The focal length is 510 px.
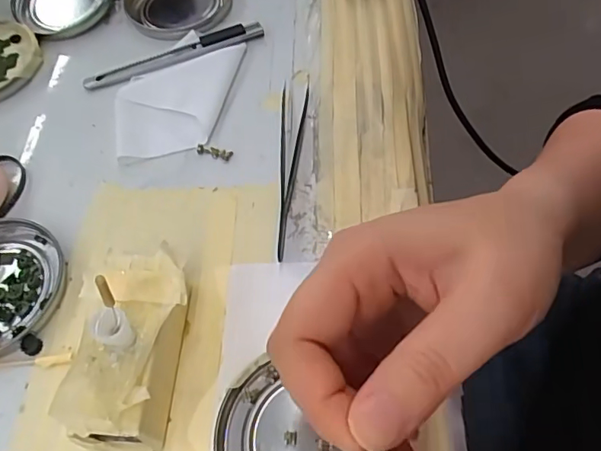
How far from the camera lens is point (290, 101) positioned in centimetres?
32.6

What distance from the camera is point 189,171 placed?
12.08 inches

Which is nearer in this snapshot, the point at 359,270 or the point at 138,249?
the point at 359,270

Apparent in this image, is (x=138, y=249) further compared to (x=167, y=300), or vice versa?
(x=138, y=249)

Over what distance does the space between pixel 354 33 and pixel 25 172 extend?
0.228m

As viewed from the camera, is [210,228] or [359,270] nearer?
[359,270]

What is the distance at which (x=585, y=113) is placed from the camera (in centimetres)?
32.0

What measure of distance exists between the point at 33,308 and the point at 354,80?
227 mm

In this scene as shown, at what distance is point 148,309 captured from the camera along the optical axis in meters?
0.227

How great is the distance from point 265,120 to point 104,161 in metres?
0.101

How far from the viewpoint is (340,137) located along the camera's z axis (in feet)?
1.005

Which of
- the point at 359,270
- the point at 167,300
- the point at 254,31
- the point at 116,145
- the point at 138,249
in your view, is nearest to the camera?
the point at 359,270

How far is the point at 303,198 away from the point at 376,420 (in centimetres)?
16.3

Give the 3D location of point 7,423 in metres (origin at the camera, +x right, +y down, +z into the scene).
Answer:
(-0.134, 0.091, 0.240)

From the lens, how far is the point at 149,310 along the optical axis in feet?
0.744

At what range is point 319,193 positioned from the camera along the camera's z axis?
0.291 metres

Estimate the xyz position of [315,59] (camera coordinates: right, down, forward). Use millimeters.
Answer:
(11, -114, 349)

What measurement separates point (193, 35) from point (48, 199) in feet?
0.491

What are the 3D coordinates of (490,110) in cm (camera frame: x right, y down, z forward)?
(51.2, -30.9, 136.5)

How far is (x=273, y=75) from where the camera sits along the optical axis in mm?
345

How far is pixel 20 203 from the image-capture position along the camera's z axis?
30.2 cm

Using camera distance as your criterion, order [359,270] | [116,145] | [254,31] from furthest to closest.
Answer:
[254,31] > [116,145] > [359,270]

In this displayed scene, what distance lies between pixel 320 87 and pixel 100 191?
0.150 metres
